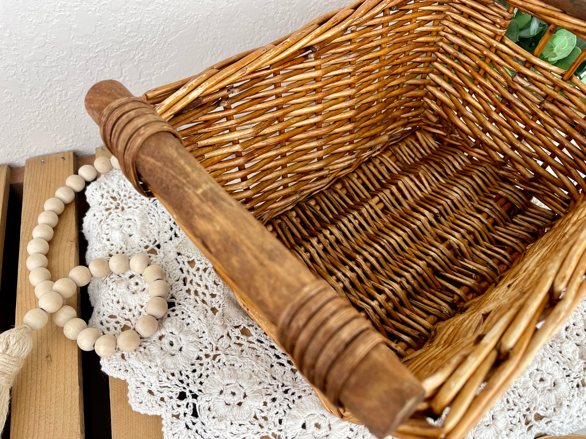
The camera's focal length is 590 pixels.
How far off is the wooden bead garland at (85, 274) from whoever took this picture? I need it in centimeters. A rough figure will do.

Its depth is about 43cm.

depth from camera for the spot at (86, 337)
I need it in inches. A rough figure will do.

The camera is 16in from the spot at (86, 337).

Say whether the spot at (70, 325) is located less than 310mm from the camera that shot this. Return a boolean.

false

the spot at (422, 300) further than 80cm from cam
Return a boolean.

false

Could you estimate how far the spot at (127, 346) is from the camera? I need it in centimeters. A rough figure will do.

Somewhere near 40cm.

